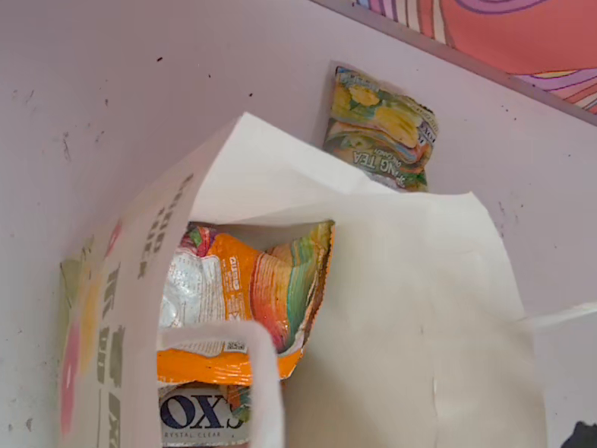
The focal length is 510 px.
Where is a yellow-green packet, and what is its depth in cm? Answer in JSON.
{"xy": [380, 131], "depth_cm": 49.8}
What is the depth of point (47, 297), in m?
0.384
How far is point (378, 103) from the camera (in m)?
0.508
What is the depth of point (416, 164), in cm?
51.4
